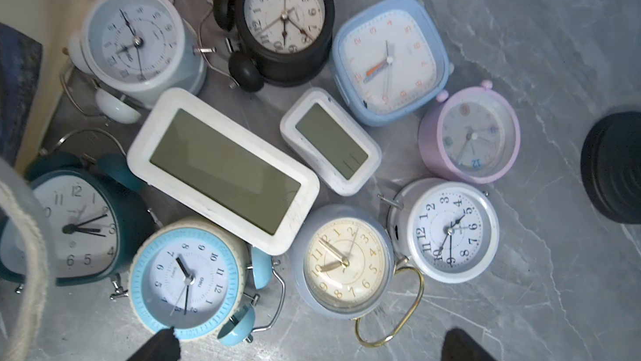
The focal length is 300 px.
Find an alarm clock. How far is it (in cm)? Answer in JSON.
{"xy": [391, 65], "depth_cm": 26.3}
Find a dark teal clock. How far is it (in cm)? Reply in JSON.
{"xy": [89, 198], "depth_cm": 22.1}
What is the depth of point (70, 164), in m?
0.225
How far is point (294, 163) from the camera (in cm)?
23.5
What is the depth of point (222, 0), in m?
0.245
